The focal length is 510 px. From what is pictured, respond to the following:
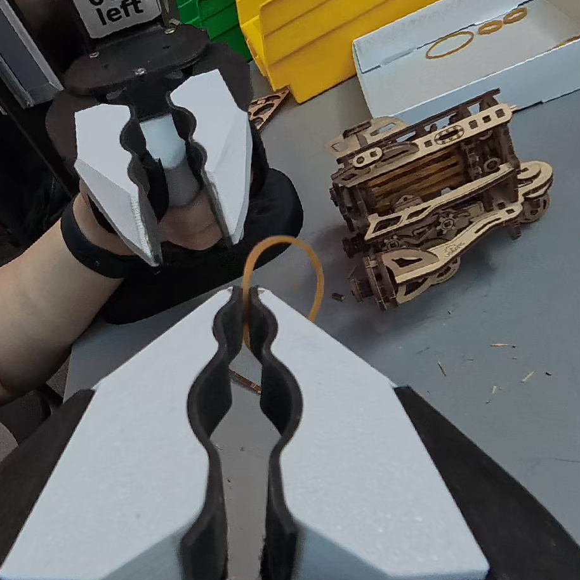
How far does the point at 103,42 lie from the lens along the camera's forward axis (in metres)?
0.270

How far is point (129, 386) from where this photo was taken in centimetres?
9.3

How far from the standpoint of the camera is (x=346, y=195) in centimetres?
28.6

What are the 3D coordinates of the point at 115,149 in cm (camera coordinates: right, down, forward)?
(-7.0, -5.5, 20.4)

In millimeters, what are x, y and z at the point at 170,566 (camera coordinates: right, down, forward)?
(-16, 37, 64)

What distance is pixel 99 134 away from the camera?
0.213 metres

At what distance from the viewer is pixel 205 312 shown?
0.117 metres

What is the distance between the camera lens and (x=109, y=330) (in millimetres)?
392

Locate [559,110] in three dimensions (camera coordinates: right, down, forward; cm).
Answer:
(18.1, -11.9, 37.6)

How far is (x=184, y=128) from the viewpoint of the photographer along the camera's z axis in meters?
0.230

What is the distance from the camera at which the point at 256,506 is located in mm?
236

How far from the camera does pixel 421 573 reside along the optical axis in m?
0.063
